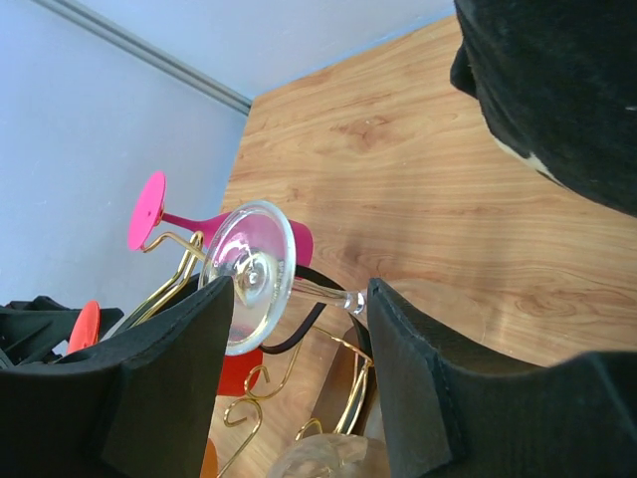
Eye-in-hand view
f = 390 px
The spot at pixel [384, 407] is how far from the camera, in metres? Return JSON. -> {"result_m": 0.114}
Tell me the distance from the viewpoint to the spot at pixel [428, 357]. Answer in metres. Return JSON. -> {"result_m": 0.074}
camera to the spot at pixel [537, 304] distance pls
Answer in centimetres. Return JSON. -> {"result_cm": 32.1}
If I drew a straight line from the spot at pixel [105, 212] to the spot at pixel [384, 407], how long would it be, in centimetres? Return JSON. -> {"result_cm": 82.4}
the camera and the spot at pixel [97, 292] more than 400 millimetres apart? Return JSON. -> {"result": true}
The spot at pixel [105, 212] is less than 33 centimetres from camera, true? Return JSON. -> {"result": false}
